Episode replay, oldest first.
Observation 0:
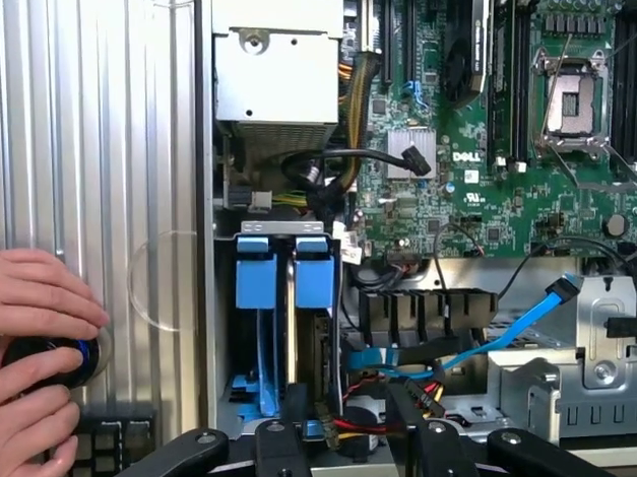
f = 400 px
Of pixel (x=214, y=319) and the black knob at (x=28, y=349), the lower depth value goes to pixel (x=214, y=319).
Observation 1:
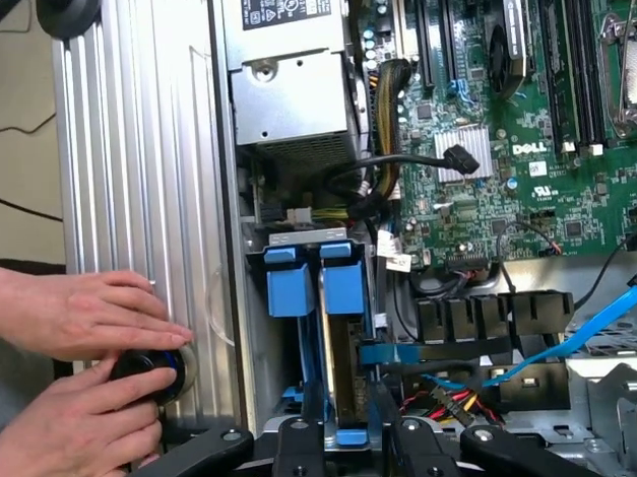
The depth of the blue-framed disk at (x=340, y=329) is 0.229 metres.
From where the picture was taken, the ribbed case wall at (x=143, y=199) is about 0.423 metres away.
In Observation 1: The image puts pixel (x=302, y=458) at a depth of 0.090 metres.
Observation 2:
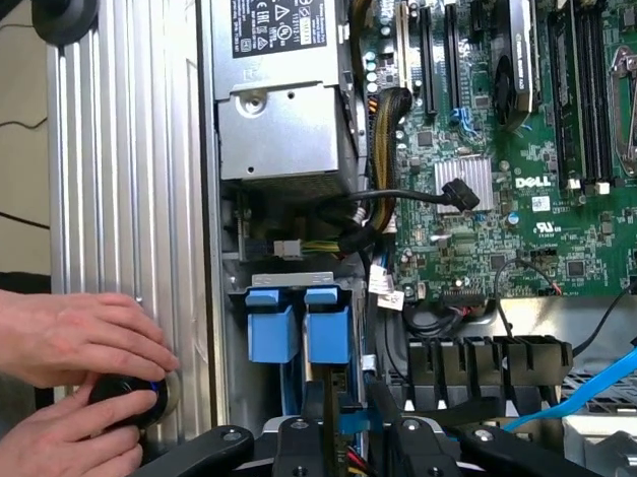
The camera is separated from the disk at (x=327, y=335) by 0.210 metres.
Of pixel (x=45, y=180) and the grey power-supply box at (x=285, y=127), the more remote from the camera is pixel (x=45, y=180).
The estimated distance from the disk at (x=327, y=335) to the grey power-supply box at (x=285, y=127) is 0.111 metres.
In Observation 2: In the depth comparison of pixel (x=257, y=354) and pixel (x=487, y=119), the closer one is pixel (x=257, y=354).
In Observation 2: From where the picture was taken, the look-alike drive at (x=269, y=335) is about 0.214 metres away.
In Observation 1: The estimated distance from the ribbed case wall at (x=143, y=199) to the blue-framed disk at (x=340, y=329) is 0.294 metres.
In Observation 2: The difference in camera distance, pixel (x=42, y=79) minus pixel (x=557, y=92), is 1.121 metres.
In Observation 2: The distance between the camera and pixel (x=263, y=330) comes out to 0.215 metres.
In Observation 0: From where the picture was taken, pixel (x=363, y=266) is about 0.369 metres away.
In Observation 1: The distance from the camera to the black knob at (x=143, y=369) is 0.355 metres.
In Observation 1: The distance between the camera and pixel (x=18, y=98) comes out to 1.459 metres.
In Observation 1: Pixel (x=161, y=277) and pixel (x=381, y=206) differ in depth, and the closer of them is pixel (x=381, y=206).
